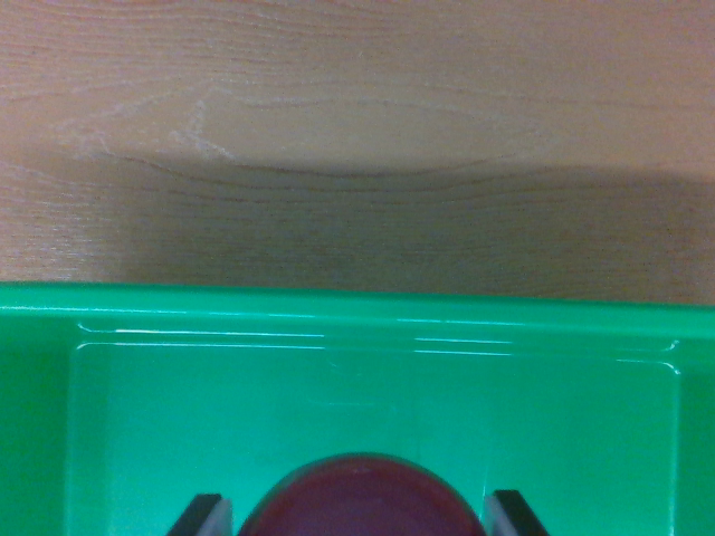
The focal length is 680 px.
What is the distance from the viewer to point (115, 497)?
38.0 cm

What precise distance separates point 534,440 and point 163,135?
0.271 meters

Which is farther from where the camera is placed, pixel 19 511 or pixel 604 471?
pixel 604 471

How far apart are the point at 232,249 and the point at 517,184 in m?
0.167

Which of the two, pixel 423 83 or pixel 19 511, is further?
pixel 423 83

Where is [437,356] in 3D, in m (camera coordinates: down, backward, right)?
(0.046, -0.386, 0.043)

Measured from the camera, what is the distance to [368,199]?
389mm

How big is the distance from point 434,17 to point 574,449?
0.258 m

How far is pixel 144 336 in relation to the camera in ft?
1.253

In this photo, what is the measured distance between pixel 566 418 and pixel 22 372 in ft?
0.948

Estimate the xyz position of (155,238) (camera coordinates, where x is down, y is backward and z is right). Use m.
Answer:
(-0.021, -0.387, -0.117)

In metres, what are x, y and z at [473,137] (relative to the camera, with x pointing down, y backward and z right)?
(-0.079, -0.390, 0.063)

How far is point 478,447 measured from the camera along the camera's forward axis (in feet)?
1.268

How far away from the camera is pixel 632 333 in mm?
264

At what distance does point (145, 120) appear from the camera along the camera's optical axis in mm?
387

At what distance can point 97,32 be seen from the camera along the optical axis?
0.387m

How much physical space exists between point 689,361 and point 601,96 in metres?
0.156

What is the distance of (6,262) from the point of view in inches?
15.16

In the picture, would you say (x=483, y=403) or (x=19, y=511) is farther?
(x=483, y=403)

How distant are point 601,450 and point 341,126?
9.26 inches

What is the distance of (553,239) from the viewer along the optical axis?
391 mm
